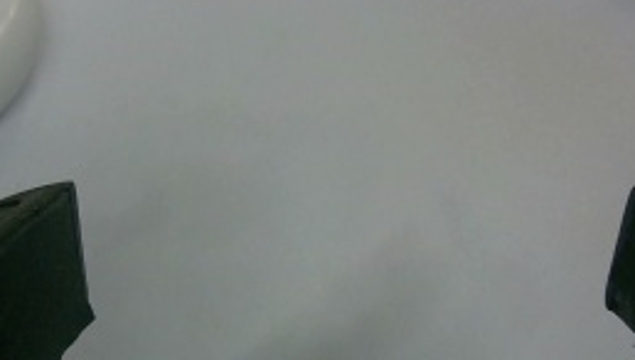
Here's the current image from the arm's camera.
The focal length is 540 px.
depth of pixel (99, 208) Answer: 6.4 inches
Please determine whether pixel (476, 129) is closer to the camera than pixel (203, 237). Return a boolean. Answer: False
how far away is pixel (446, 109) from the camera in this shot Answer: 9.0 inches
Need depth of pixel (104, 193) from the camera. Answer: 6.6 inches
Could you estimate how far pixel (333, 82) is from the camera? Answer: 8.7 inches
How far does the camera sit from pixel (47, 122)? Answer: 6.9 inches
